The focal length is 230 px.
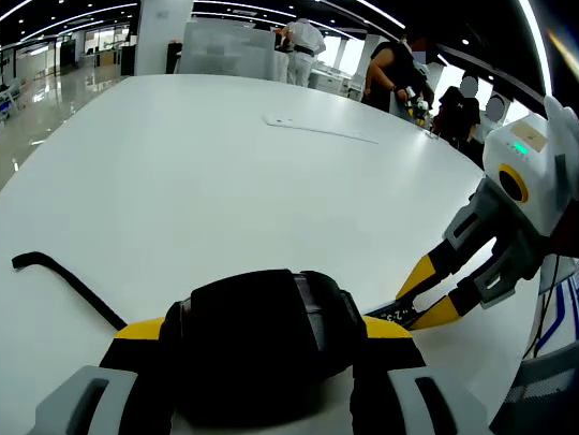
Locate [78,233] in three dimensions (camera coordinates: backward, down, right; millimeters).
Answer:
(-138, 14, -188)

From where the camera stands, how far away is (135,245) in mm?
154

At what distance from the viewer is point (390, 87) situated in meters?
1.22

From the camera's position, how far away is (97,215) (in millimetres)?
159

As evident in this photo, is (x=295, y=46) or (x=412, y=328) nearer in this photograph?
(x=412, y=328)

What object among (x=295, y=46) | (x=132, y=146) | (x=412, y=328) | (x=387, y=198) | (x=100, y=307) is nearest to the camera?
(x=100, y=307)

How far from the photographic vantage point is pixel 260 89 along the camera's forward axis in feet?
2.31

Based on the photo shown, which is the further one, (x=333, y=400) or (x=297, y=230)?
(x=297, y=230)

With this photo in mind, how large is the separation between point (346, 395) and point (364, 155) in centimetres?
42.9

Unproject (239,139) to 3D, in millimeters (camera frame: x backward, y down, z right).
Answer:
(-344, -126, -79)

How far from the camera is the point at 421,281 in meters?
0.16

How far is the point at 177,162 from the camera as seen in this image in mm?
253

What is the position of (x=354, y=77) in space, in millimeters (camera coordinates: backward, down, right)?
(-4562, -3325, 1618)

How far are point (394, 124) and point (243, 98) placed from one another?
30.53 inches

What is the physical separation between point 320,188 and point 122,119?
1.269 ft

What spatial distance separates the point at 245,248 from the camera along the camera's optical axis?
187mm

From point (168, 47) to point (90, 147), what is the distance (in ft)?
14.77

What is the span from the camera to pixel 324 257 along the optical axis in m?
0.20

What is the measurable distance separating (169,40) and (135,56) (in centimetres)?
73.4

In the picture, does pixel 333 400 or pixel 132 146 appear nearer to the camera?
pixel 333 400

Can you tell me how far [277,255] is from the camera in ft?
0.63

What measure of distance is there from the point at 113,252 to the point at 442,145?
1.58 meters

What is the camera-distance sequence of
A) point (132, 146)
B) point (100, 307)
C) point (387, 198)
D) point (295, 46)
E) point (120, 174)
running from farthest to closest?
1. point (295, 46)
2. point (387, 198)
3. point (132, 146)
4. point (120, 174)
5. point (100, 307)
